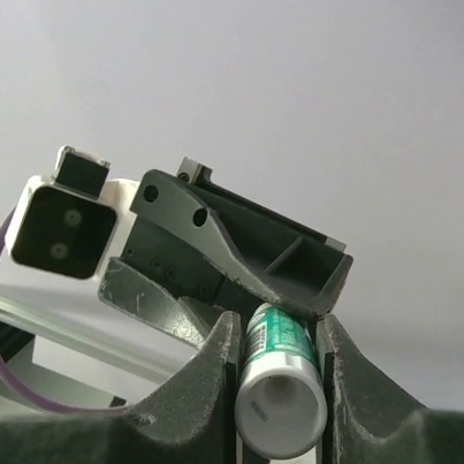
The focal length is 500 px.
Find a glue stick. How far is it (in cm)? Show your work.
Position in the image: (282, 401)
Endpoints: (241, 377), (322, 390)
Apparent size = √((322 − 241)² + (390 − 377)²) = 82 px
Real size ≈ 1.7 cm
Depth = focal length × real size / apparent size = 500 × 1.7 / 82 = 10.4 cm
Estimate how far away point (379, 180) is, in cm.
68.4
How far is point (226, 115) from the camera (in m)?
0.681
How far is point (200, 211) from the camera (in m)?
0.204
